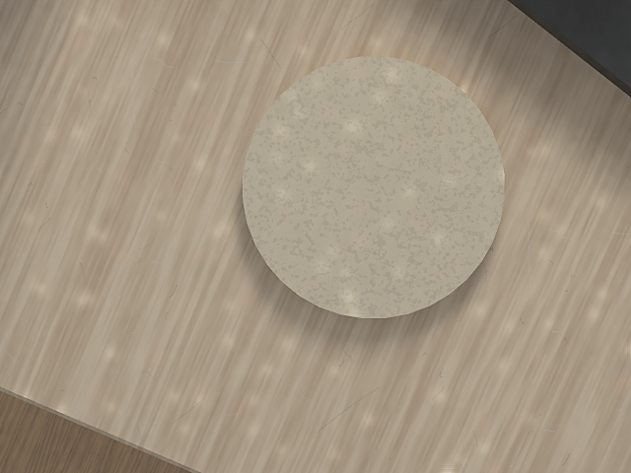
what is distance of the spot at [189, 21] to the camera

42.6 centimetres

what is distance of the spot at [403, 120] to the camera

42.3 centimetres

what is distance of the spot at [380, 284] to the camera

42.6 centimetres

